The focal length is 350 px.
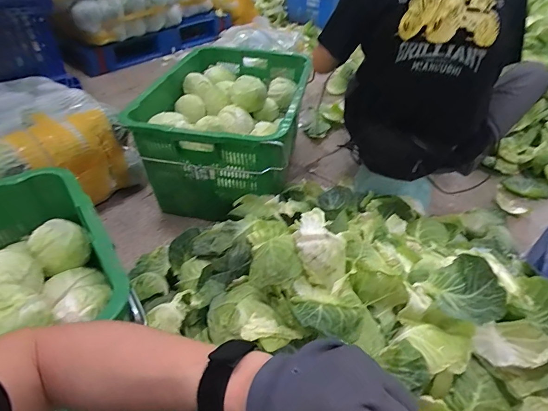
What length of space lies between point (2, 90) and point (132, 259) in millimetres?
759

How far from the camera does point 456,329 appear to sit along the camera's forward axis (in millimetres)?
639

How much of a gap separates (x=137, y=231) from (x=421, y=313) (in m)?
0.886

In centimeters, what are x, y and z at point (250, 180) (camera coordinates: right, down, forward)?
(-7.0, -7.3, 103.0)

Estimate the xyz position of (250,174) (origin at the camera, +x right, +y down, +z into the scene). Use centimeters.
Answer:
(-6.7, -9.1, 101.1)

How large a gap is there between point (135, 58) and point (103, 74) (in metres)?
0.225

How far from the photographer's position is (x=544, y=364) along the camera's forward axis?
0.634 m

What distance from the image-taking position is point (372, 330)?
57.8 centimetres

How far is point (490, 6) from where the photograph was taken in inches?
31.67

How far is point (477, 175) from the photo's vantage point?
1.349 m

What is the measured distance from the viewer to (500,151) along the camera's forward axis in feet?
4.761

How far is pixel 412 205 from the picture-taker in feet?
3.601

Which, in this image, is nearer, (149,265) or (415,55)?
(415,55)

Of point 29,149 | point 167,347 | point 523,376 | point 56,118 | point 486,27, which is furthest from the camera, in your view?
point 56,118

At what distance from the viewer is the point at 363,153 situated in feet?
3.502

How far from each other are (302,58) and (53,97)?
0.913 m

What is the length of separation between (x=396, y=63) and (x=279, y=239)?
0.582 m

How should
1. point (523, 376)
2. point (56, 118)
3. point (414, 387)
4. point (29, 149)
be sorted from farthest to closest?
point (56, 118), point (29, 149), point (523, 376), point (414, 387)

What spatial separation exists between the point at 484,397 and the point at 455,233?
0.487m

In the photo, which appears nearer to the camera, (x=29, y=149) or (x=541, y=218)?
(x=29, y=149)

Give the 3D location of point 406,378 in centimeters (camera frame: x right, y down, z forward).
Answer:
(22.0, 28.8, 58.2)

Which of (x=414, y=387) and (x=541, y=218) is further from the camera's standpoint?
(x=541, y=218)

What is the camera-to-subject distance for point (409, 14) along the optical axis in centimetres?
83.4
